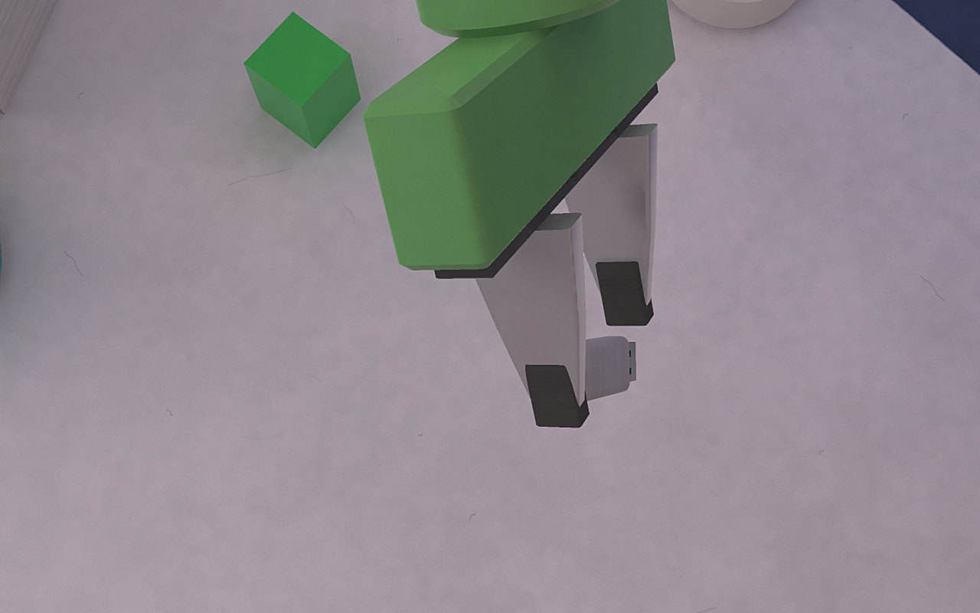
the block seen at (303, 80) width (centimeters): 5.9
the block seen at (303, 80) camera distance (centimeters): 70.4
